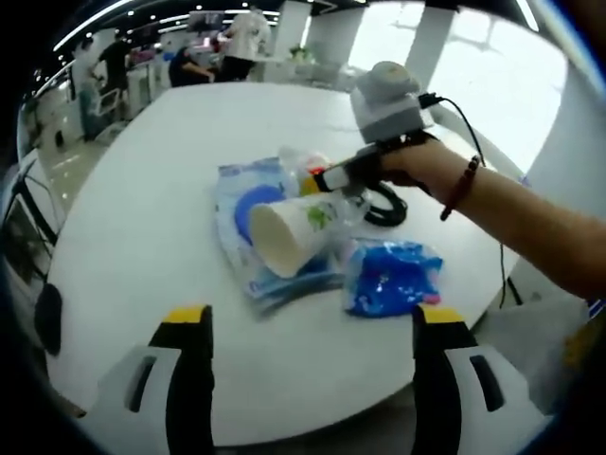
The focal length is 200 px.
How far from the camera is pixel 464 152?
0.957m

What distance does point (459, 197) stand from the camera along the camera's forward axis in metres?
0.134

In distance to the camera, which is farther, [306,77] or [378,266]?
[306,77]

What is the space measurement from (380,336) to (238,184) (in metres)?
0.263

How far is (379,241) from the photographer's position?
271 mm

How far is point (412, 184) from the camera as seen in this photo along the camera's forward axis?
0.194 m

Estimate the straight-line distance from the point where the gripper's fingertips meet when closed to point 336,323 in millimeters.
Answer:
85

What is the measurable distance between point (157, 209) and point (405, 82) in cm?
32.5

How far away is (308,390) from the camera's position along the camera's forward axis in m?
0.134

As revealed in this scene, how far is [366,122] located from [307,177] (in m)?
0.118

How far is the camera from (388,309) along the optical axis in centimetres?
19.8

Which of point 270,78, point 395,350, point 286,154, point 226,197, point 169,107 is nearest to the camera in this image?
point 395,350

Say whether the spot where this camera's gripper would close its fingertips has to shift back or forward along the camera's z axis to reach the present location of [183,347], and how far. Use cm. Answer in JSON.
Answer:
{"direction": "back", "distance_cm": 6.4}

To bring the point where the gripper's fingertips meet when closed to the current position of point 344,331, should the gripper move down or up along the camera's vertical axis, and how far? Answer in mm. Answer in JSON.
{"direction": "down", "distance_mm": 60}

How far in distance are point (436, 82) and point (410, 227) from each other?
2852mm

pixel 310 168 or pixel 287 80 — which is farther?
pixel 287 80

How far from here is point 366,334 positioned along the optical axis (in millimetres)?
182

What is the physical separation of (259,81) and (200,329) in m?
3.174

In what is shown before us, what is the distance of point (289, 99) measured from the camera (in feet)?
2.150

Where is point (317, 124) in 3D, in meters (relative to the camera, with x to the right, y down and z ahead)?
(0.019, -0.271, 0.516)

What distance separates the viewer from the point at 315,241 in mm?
175

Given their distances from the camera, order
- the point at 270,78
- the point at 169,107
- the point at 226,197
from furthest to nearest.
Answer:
the point at 270,78, the point at 169,107, the point at 226,197

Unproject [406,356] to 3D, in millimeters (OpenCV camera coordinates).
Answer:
(106, 150, 167)

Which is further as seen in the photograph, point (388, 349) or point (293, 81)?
point (293, 81)

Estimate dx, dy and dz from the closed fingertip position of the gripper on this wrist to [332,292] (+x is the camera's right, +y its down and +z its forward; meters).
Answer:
(0.026, 0.026, 0.083)

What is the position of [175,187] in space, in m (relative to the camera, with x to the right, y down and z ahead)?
(-0.207, -0.053, 0.255)

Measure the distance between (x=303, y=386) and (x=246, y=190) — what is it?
244mm
